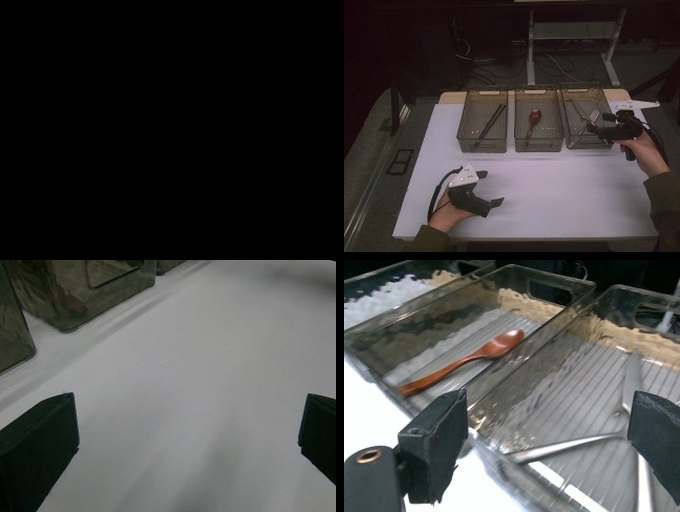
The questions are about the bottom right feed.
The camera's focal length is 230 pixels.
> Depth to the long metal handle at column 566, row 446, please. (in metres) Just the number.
0.212
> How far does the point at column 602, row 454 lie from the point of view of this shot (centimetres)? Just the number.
20.5
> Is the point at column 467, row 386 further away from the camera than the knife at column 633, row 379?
No
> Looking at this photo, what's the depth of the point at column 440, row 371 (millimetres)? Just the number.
296
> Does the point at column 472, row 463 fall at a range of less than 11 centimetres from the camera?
No
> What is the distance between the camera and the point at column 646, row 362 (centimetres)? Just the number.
28.2
